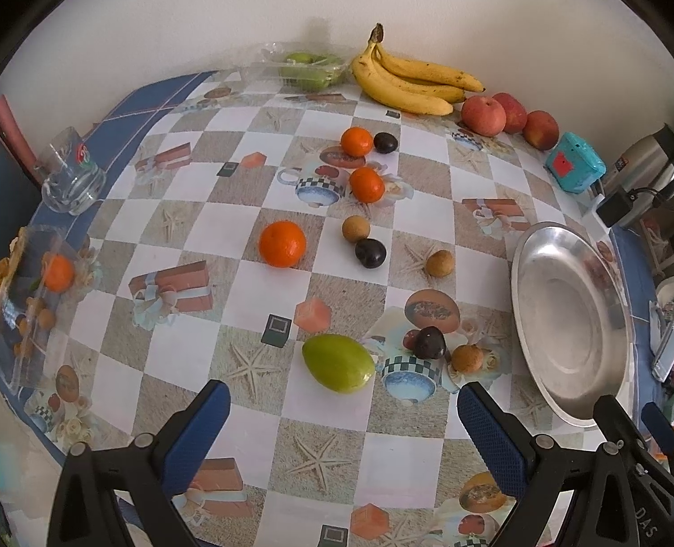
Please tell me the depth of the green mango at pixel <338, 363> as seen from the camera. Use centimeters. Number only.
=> 17.7
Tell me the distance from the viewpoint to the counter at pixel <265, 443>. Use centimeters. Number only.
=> 17.5
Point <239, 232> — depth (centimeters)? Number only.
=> 25.4
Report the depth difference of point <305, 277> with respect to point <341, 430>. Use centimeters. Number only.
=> 5.3
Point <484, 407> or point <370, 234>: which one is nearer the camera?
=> point <484, 407>
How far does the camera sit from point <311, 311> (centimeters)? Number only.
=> 22.4
